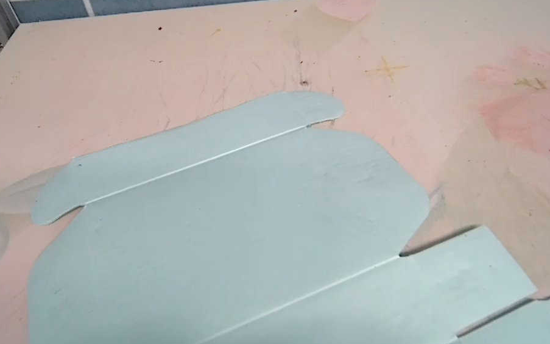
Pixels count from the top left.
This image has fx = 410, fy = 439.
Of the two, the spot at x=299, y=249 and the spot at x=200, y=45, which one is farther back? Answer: the spot at x=200, y=45
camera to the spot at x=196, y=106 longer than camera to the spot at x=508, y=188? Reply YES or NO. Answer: YES
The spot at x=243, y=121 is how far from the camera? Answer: 28.5cm
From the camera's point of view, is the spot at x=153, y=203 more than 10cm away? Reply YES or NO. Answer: YES
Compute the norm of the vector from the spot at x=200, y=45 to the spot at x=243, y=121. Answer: 10.6cm
